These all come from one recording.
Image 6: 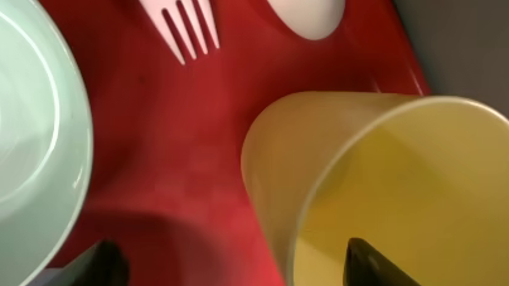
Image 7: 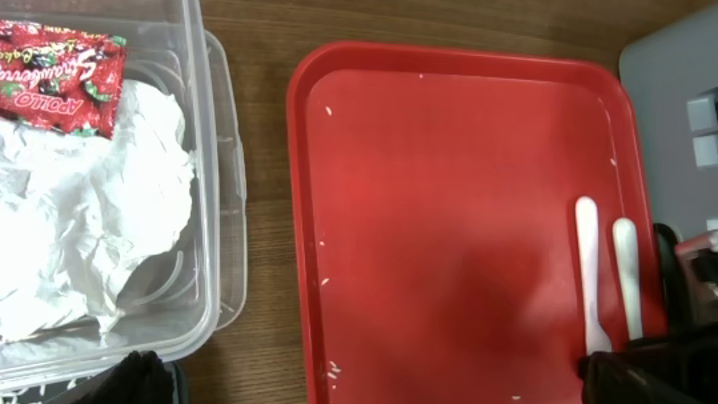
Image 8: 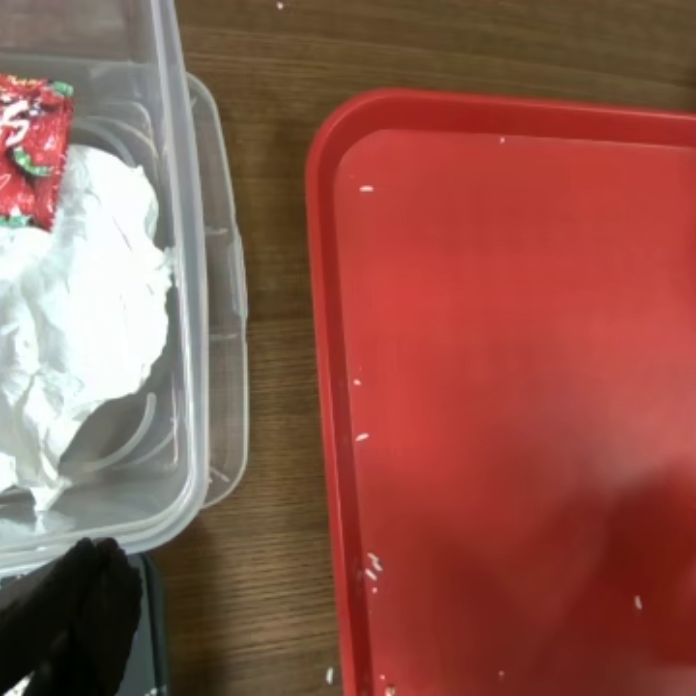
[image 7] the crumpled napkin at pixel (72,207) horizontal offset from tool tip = left 14.5 centimeters
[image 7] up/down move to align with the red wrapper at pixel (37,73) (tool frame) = up 4.3 centimeters
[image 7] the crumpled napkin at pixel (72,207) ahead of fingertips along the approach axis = 11.6 centimeters
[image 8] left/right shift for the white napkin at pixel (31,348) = left 13.9 centimeters
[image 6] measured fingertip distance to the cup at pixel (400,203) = 8.2 centimeters
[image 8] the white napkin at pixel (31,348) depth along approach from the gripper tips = 12.1 centimeters
